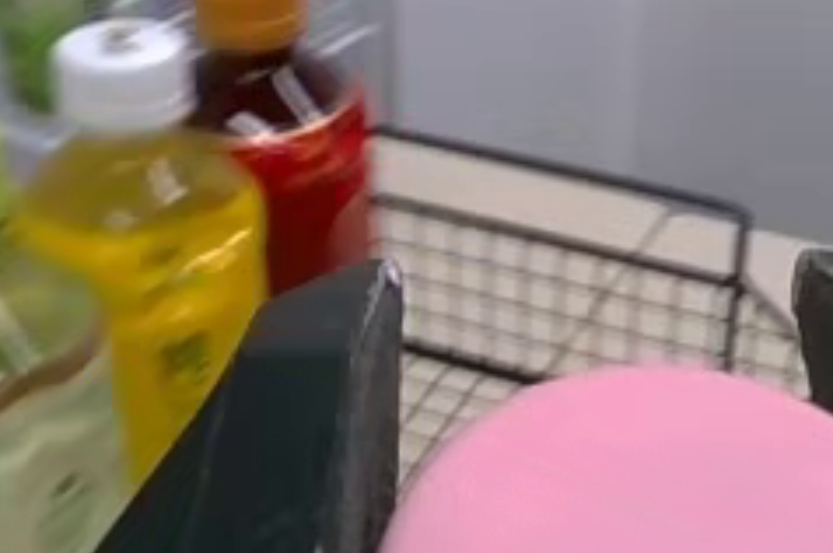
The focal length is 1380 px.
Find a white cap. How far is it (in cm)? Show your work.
Pixel: (120, 71)
Edges: (54, 81), (190, 71)
Size in the image = sqrt((190 - 54)**2 + (81 - 71)**2) = 136 px
Physical size ~ 2.9 cm
Distance from the camera = focal length * physical size / size in the image = 1380 * 2.9 / 136 = 29.4 cm
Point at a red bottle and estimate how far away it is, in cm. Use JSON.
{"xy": [285, 110], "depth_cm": 35.8}
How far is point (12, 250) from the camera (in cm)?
27.5
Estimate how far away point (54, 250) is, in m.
0.302
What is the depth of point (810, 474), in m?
0.072
